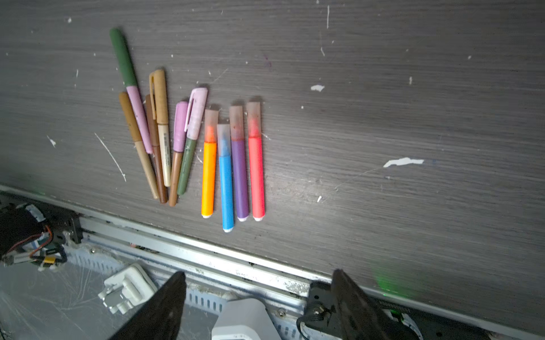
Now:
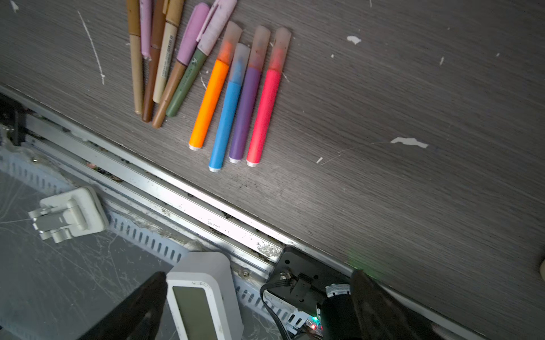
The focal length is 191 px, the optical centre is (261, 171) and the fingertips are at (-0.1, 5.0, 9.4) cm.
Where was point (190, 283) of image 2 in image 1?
[233, 336]
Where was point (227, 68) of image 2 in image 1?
[215, 145]
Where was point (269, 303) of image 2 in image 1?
[310, 337]
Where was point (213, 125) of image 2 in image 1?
[217, 192]
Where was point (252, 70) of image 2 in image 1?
[235, 142]
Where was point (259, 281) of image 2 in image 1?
[296, 317]
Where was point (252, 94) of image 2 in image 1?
[241, 160]
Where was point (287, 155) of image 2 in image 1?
[288, 201]
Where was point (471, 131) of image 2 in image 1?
[466, 136]
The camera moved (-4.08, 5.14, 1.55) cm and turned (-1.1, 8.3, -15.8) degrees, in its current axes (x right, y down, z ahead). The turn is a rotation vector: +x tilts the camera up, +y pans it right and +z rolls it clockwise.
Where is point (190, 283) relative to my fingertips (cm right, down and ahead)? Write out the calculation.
Match in image 1: (233, 336)
Lens distortion: small, but non-square pixels can throw off triangulation
Depth ≈ 22.5 cm
Right of the camera ≈ -8.3 cm
Down from the camera ≈ 12.4 cm
Offset = (right, down, depth) - fingertips = (-8.3, 12.4, 22.5) - (-0.1, 5.0, 9.4) = (-8.2, 7.4, 13.1) cm
Between the fingers? no
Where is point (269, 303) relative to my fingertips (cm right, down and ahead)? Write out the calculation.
Match in image 1: (310, 337)
Lens distortion: small, but non-square pixels can throw off triangulation
Depth ≈ 26.5 cm
Right of the camera ≈ 1.1 cm
Down from the camera ≈ 17.2 cm
Offset = (right, down, depth) - fingertips = (1.1, 17.2, 26.5) - (-0.1, 5.0, 9.4) = (1.2, 12.2, 17.1) cm
Between the fingers? no
